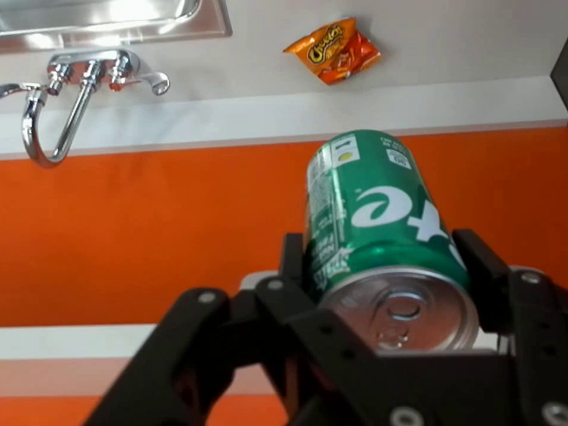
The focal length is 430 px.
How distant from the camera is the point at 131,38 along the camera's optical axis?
0.69 metres

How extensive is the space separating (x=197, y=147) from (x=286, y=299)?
652mm

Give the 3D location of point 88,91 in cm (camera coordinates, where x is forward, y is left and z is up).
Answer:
(66.3, 29.3, 18.3)

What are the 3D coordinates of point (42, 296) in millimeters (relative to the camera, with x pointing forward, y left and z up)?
(620, 337, -117)

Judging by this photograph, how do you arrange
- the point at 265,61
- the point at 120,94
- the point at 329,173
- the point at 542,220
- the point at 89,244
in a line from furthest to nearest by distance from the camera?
the point at 120,94 > the point at 265,61 > the point at 89,244 > the point at 542,220 > the point at 329,173

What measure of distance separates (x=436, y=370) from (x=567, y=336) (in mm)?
28

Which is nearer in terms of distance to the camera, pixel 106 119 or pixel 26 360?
pixel 26 360

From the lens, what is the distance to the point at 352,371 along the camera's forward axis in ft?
0.27

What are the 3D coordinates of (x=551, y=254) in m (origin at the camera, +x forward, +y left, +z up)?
(0.571, -0.359, -0.056)

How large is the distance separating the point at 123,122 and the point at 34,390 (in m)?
0.46

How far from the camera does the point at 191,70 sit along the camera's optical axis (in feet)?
2.41

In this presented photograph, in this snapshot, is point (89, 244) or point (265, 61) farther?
point (265, 61)

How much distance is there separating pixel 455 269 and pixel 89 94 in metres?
0.67

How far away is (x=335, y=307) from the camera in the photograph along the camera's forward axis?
5.18 inches

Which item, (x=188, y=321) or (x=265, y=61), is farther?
(x=265, y=61)

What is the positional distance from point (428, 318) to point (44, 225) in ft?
2.26

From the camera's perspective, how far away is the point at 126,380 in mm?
89

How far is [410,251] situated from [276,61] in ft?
2.10

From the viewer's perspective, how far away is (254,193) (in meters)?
0.67

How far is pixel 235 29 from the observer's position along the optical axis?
669mm

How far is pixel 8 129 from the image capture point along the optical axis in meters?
0.79

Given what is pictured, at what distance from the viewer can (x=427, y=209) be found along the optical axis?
0.15 m

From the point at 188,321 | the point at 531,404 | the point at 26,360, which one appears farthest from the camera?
the point at 26,360
